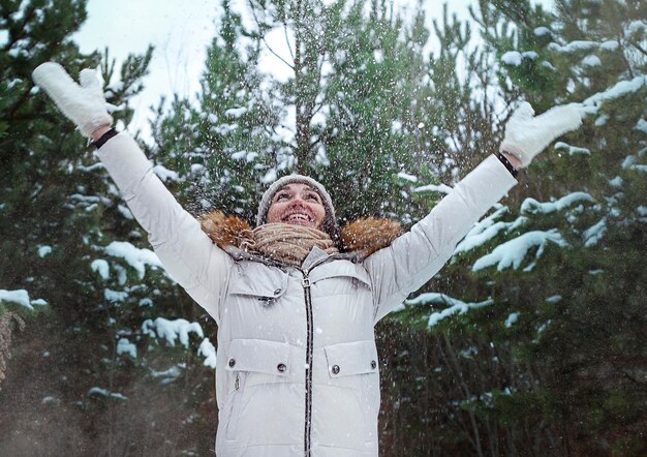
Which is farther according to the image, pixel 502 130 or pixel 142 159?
pixel 502 130

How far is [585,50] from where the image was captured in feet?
16.9

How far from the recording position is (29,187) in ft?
30.3

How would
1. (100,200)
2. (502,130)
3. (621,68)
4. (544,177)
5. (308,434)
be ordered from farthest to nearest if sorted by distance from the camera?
1. (100,200)
2. (502,130)
3. (544,177)
4. (621,68)
5. (308,434)

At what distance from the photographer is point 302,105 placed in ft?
30.3

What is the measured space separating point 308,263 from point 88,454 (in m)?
10.3

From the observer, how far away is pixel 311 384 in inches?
69.1

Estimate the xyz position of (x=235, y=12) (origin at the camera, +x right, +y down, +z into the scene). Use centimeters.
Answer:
(-117, -285, 954)

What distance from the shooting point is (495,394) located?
654cm

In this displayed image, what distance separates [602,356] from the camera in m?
5.49

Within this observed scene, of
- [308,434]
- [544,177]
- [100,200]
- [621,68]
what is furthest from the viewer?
[100,200]

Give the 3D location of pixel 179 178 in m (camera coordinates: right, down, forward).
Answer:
(-1.89, -0.66, 9.44)

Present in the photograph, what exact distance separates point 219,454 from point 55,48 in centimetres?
693

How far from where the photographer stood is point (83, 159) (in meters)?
9.75

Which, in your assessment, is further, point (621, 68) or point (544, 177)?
point (544, 177)

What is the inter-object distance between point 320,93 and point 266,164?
3.91 feet

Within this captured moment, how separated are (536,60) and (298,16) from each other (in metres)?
4.84

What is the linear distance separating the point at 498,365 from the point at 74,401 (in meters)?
6.10

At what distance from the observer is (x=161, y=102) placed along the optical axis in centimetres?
1009

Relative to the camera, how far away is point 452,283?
9.45 m

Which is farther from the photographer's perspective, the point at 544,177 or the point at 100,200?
the point at 100,200

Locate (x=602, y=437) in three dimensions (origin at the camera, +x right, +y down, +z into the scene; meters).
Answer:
(2.67, 2.01, 6.91)

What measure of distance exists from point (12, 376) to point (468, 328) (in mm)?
6874
